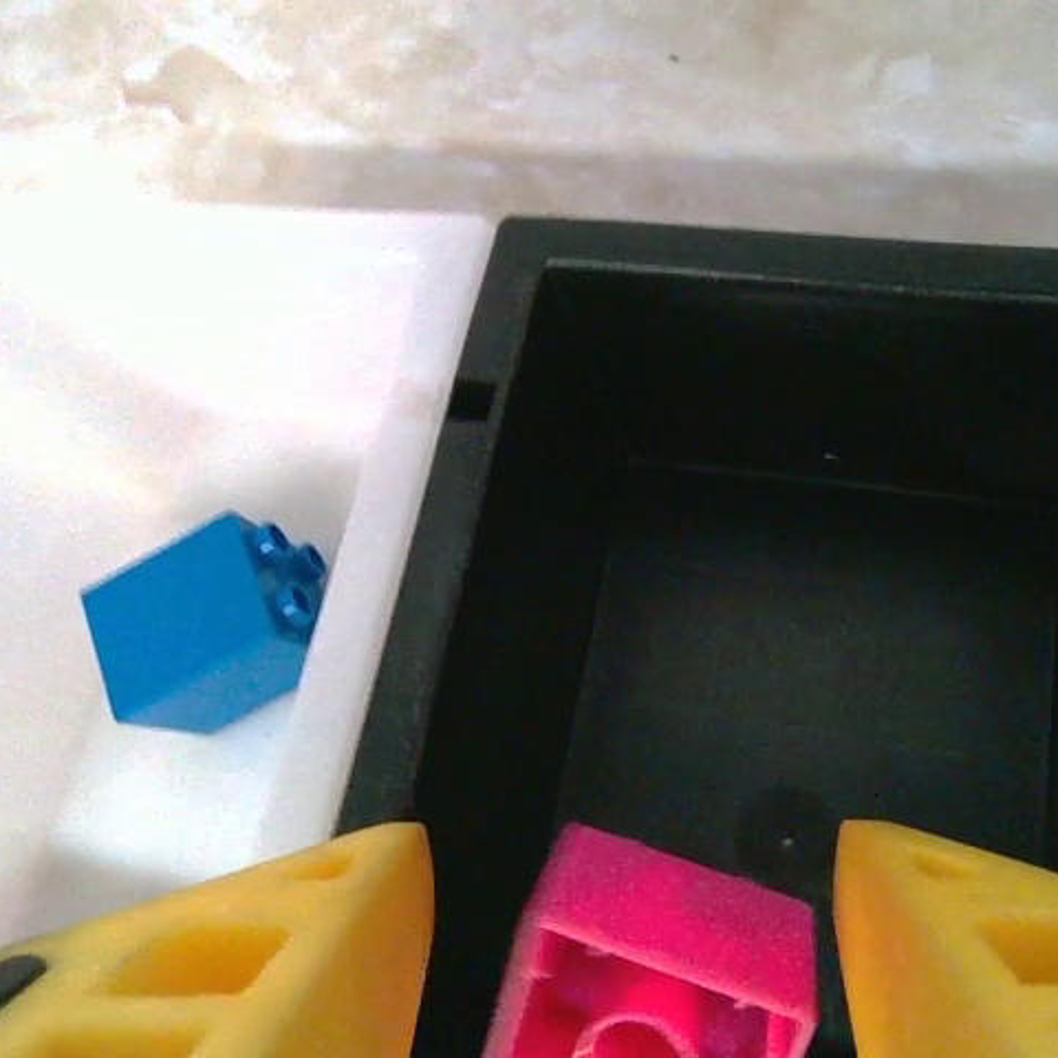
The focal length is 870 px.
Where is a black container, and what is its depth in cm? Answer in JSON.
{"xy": [812, 534], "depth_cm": 19.6}
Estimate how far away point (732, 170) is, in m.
0.233
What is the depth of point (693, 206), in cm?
23.2
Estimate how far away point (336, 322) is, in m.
0.174
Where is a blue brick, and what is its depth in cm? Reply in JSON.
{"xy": [199, 629], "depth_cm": 18.0}
